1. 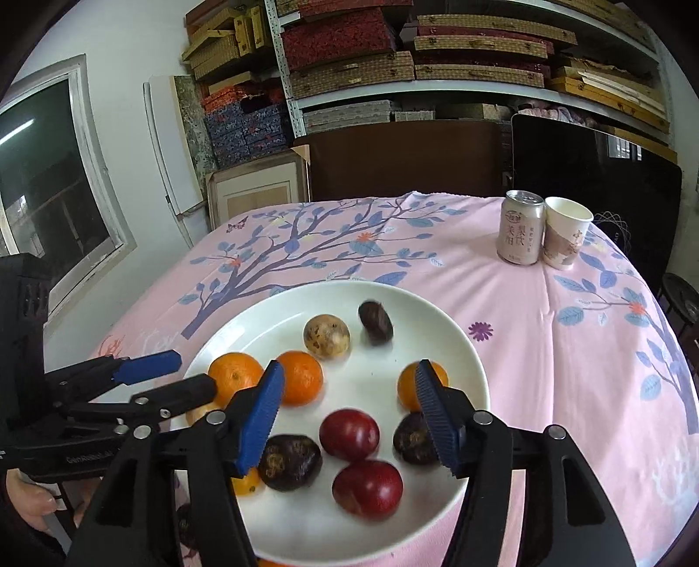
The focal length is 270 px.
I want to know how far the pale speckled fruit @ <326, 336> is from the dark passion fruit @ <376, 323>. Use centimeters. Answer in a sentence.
The direct distance between the pale speckled fruit @ <326, 336> and the dark passion fruit @ <376, 323> works out to 4.6 centimeters.
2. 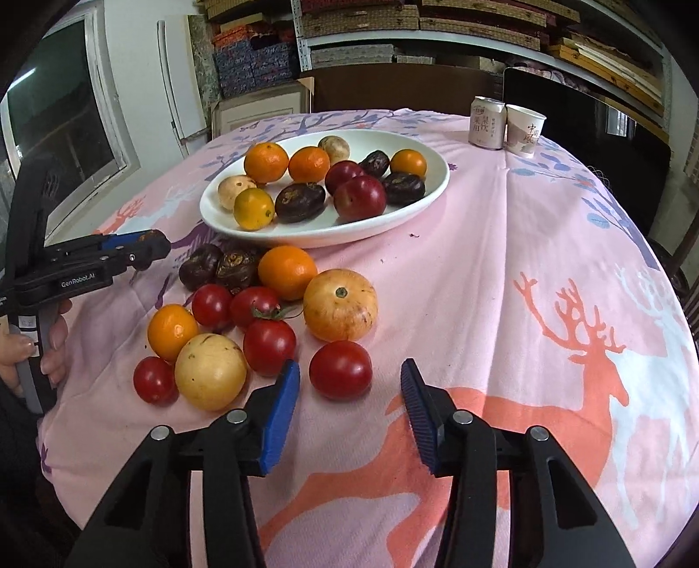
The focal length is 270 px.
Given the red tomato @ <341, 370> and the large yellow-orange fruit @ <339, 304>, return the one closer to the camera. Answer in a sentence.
In this photo, of the red tomato @ <341, 370> and the large yellow-orange fruit @ <339, 304>, the one closer to the camera is the red tomato.
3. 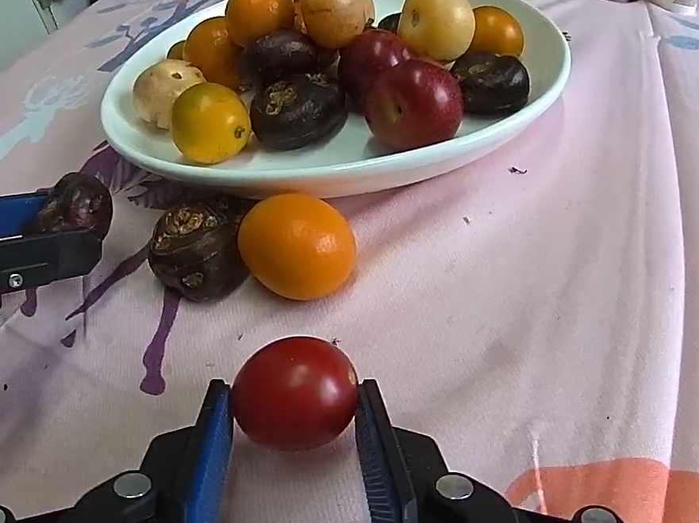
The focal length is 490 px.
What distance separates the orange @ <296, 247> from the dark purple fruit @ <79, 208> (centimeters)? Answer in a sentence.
The orange @ <296, 247> and the dark purple fruit @ <79, 208> sit about 8.8 centimeters from each other.
